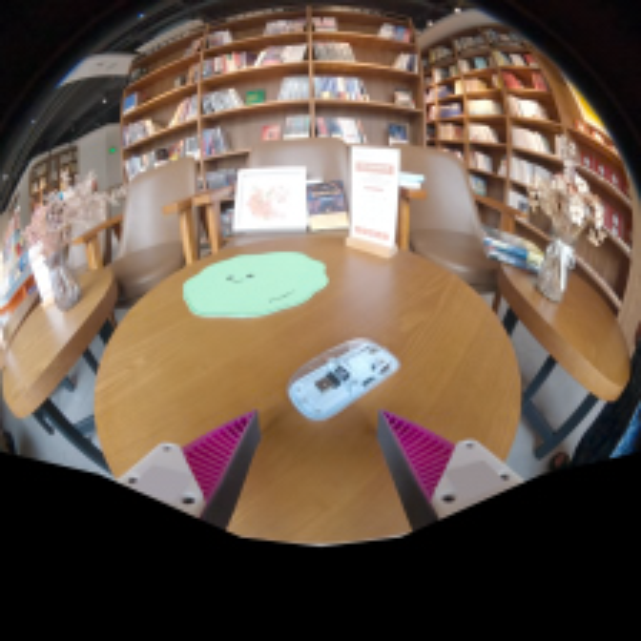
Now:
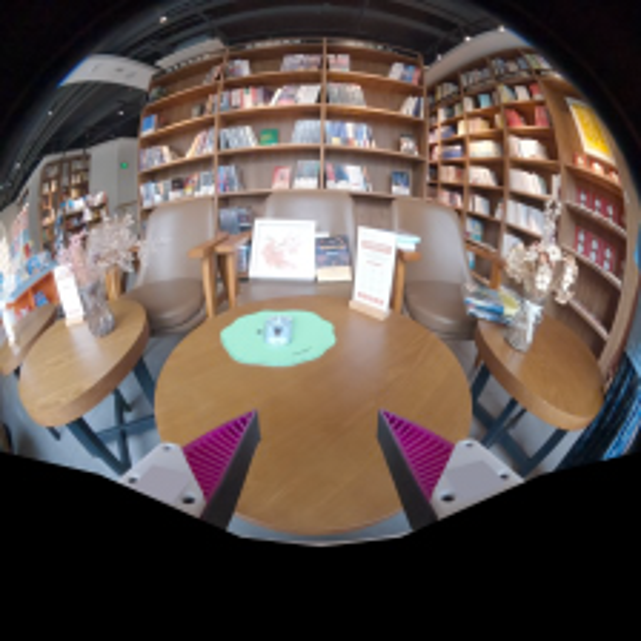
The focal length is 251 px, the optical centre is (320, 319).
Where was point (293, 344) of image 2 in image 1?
[270, 289]
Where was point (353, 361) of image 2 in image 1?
[352, 306]
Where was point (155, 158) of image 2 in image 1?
[138, 133]
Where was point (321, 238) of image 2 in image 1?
[313, 184]
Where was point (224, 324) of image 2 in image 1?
[190, 275]
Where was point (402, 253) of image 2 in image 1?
[405, 191]
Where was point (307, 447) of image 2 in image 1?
[281, 438]
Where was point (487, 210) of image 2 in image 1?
[490, 167]
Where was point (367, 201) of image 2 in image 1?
hidden
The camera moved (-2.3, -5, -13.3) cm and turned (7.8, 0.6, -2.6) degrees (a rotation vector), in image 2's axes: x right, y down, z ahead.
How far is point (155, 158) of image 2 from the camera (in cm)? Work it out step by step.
In image 1: (138, 133)
Lens distortion: too large to triangulate
Depth ≈ 155.3 cm
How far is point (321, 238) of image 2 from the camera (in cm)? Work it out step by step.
In image 1: (313, 184)
Lens distortion: too large to triangulate
Depth ≈ 113.8 cm
